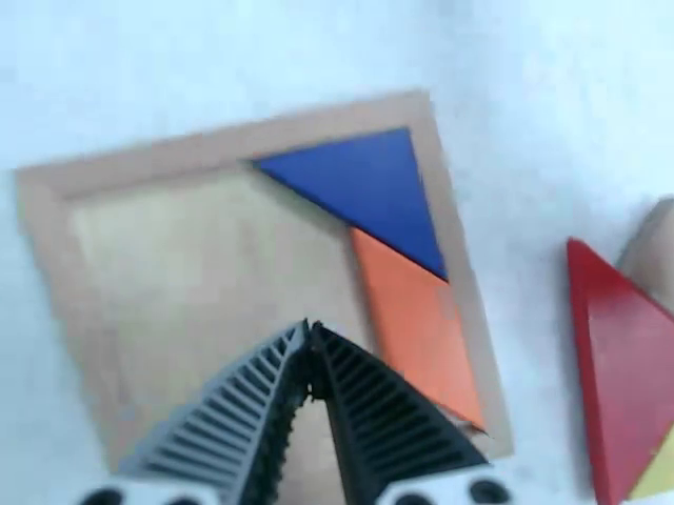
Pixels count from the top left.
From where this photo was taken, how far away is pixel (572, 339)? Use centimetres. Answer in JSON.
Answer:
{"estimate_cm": 17}
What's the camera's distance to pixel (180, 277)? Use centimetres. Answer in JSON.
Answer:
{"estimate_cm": 14}
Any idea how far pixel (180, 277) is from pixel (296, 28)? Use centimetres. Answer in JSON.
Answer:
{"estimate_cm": 8}
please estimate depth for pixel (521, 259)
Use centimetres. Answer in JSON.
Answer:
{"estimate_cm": 16}
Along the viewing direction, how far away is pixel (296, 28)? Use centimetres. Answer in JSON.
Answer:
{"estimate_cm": 15}
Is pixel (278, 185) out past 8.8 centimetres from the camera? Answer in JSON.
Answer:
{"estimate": true}
